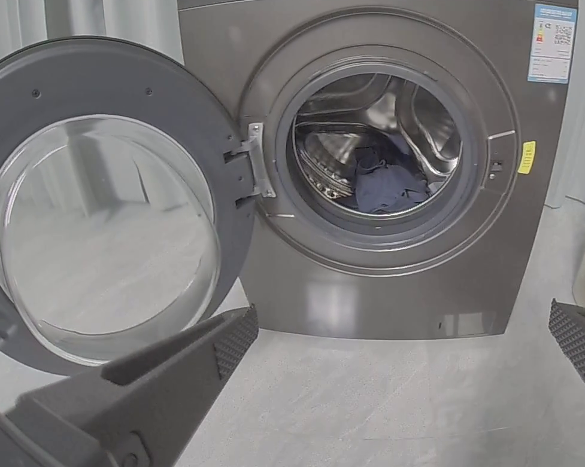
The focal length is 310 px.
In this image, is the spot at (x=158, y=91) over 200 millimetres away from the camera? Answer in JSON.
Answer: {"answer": true}
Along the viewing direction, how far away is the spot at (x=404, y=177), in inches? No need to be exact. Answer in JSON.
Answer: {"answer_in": 27}
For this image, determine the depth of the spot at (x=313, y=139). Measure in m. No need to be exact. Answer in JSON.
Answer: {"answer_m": 0.79}
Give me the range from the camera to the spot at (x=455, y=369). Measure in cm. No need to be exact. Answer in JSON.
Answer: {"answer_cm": 62}
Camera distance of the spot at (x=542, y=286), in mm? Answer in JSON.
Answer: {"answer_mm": 701}
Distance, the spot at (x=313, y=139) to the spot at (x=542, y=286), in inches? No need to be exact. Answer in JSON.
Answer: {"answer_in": 30}
